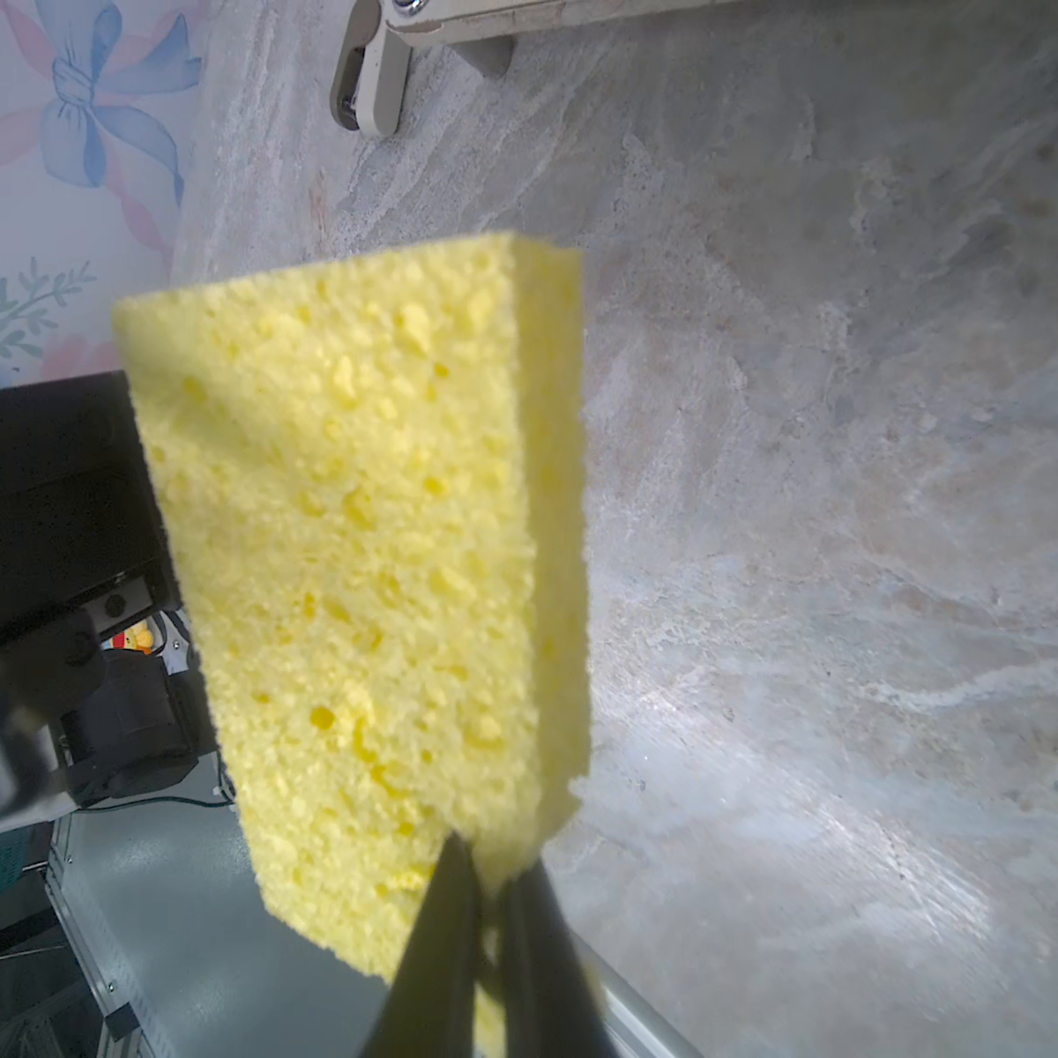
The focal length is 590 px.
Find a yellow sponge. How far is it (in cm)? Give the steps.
Location: (365, 585)
Opposite edges: (341, 262), (450, 833)
Apparent size = sqrt((450 - 341)^2 + (833 - 262)^2) = 581 px
Actual size: about 7.1 cm
Depth = focal length * actual size / apparent size = 590 * 7.1 / 581 = 7.2 cm
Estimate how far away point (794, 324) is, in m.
0.25
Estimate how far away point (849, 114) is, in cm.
23.7
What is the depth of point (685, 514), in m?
0.28
